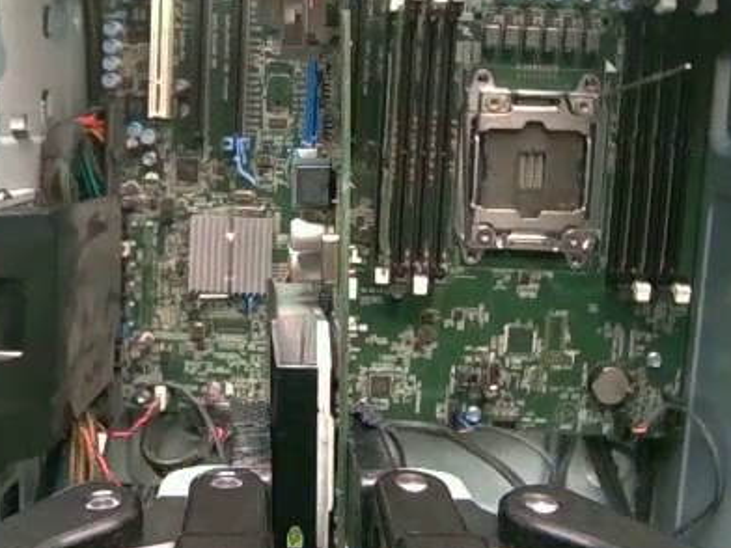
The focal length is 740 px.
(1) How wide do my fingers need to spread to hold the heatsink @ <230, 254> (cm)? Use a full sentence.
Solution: Side to side, the width of the heatsink @ <230, 254> is about 4 centimeters.
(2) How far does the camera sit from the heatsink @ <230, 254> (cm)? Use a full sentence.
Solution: In this image, the depth of the heatsink @ <230, 254> is roughly 39 centimeters.
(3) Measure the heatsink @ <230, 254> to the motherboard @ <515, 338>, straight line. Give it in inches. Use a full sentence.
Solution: A string stretched from the heatsink @ <230, 254> to the motherboard @ <515, 338> would measure 6 inches.
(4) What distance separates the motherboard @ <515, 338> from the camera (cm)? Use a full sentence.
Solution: The camera sees the motherboard @ <515, 338> at a depth of 40 centimeters.
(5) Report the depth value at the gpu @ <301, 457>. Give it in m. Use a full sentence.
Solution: The camera sees the gpu @ <301, 457> at a depth of 0.12 meters.
